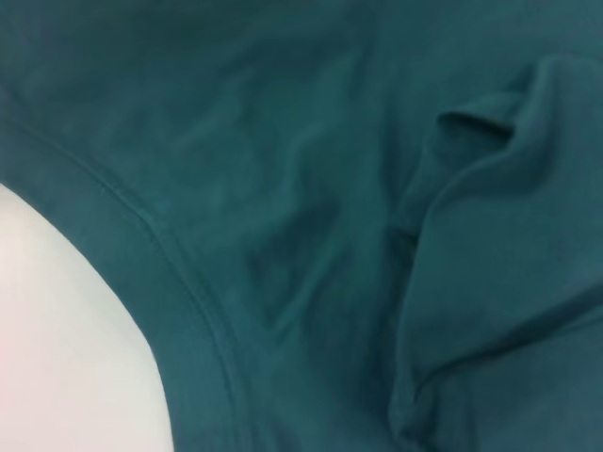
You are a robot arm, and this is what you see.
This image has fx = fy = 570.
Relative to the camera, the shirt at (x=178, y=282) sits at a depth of 20.2cm.
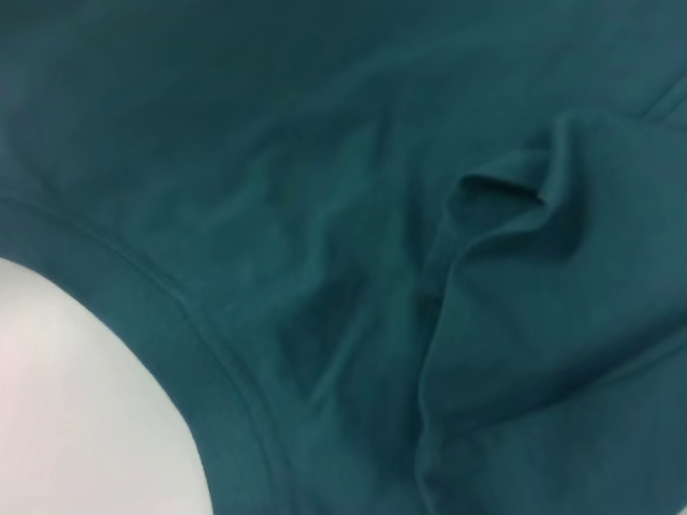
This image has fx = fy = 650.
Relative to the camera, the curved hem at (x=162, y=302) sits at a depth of 23.9cm.
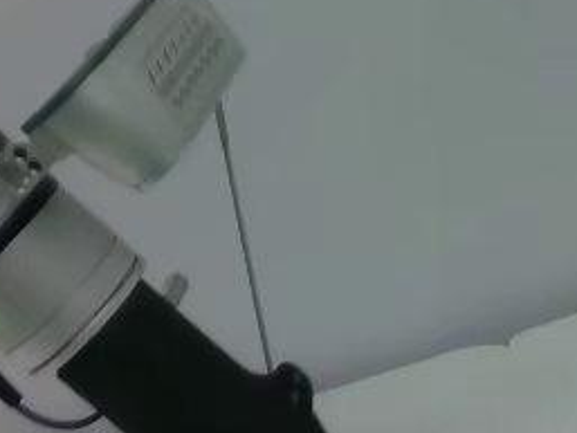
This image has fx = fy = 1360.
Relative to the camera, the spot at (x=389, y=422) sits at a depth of 85.0cm.
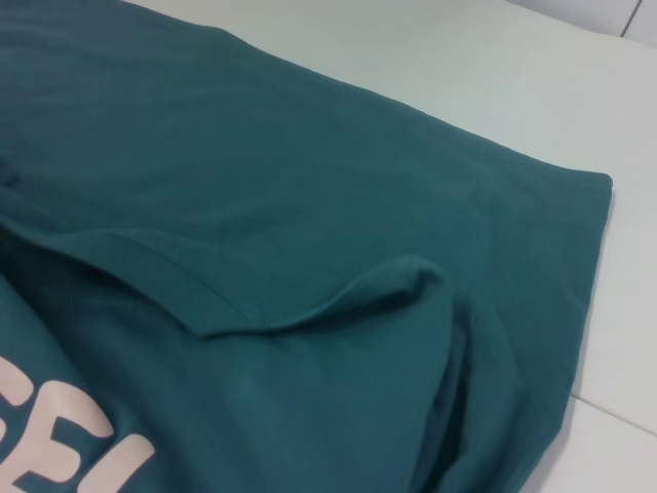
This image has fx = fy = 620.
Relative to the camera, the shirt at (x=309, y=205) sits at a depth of 41.7cm.
